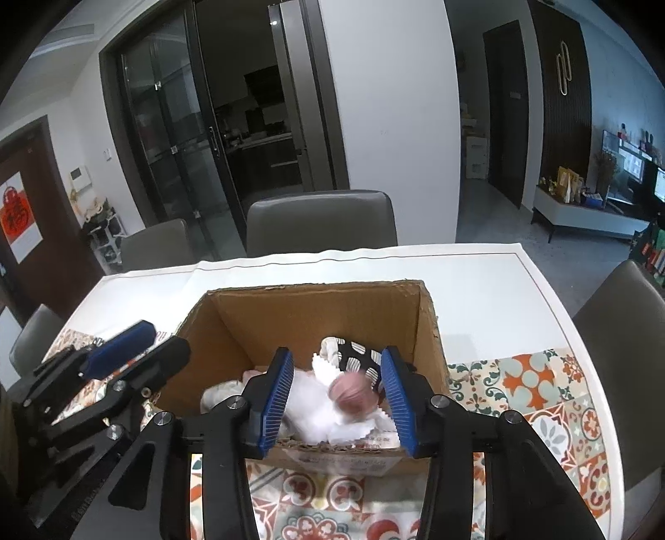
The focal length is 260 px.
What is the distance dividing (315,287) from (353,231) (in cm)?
34.6

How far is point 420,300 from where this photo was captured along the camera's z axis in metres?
0.226

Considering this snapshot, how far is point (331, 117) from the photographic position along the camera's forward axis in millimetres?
1026

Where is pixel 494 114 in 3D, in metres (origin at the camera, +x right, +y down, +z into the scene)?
(1.902, -2.058, 2.115)

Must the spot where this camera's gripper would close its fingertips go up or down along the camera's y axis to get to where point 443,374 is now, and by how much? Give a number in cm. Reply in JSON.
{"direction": "down", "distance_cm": 2.0}

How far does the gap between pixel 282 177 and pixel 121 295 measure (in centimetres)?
290.8

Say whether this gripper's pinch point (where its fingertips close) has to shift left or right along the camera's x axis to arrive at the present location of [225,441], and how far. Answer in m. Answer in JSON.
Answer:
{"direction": "left", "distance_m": 0.032}

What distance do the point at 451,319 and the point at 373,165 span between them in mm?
1030

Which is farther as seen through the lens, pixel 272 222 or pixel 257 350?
pixel 272 222

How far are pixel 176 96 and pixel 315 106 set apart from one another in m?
0.905

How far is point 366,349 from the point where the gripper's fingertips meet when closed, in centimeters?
14.3

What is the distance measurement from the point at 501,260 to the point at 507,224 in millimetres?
1961

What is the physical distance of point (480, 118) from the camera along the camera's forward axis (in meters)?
2.363

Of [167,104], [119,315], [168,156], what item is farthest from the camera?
[168,156]

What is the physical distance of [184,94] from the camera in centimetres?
100.4

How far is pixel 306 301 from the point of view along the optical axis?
0.245 meters

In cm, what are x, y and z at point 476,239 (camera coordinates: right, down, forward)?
(110.2, -36.4, 177.9)

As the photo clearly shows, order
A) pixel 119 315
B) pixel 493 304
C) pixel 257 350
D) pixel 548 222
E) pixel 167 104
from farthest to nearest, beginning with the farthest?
pixel 548 222, pixel 167 104, pixel 119 315, pixel 493 304, pixel 257 350

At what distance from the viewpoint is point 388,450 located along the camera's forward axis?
11.9 cm

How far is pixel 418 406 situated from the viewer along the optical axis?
80 mm

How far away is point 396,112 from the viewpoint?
0.965 meters

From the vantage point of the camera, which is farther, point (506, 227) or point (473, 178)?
point (473, 178)

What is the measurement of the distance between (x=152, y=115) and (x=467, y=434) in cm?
198.2

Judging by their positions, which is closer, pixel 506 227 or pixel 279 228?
pixel 279 228

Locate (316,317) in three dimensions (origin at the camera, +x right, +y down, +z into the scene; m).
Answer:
(-0.020, 0.032, 0.257)

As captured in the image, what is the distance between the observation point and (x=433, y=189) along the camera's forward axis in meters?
1.199

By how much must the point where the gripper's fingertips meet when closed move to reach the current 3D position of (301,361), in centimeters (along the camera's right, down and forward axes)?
(-4.4, 5.8, 18.3)
